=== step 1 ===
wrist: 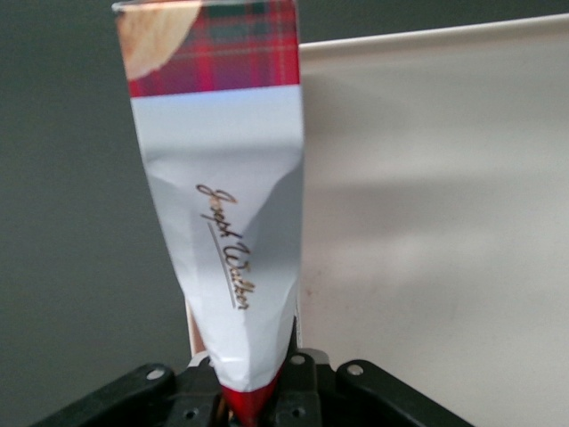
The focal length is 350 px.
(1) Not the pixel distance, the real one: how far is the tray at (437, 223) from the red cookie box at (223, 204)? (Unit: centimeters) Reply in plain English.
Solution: It comes to 15.9 cm.
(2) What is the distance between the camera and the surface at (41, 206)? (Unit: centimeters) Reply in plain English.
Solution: 22.3 cm, roughly.
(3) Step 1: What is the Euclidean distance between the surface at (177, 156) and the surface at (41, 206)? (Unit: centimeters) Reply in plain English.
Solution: They're about 20.5 cm apart.
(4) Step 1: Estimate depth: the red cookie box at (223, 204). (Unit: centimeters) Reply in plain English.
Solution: Approximately 7.2 cm.
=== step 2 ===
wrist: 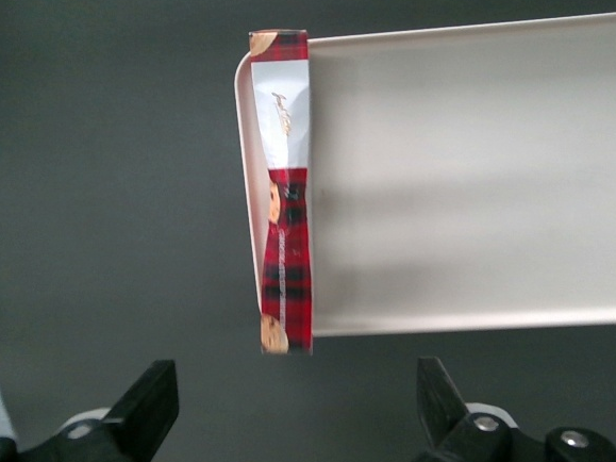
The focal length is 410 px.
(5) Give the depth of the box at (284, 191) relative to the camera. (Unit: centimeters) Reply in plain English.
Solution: 27.9 cm, roughly.
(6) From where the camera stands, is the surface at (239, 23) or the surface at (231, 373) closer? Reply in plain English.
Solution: Should be the surface at (239, 23).
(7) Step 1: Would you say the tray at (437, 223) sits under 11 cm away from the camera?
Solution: no
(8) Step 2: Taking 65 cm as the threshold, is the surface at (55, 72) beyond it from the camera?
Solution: no
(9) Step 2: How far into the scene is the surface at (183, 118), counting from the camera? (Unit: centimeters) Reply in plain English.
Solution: That's 36.5 cm.
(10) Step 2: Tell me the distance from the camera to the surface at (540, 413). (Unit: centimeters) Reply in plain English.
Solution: The depth is 38.5 cm.
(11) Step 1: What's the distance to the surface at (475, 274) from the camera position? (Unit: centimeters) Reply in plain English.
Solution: About 19.6 cm.
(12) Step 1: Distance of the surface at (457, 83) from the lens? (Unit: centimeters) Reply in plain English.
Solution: The surface at (457, 83) sits about 18.5 cm away.
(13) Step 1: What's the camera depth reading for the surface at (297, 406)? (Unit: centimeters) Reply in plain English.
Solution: Looks like 8.6 cm.
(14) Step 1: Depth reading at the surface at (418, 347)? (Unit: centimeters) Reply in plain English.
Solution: Somewhere near 20.5 cm.
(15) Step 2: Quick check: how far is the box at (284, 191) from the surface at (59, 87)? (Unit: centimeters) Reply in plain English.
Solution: Straight line: 24.4 cm.
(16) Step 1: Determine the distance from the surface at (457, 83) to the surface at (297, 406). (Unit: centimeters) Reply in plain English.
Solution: About 17.9 cm apart.
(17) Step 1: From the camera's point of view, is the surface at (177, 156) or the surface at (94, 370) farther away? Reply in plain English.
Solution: Probably the surface at (94, 370).
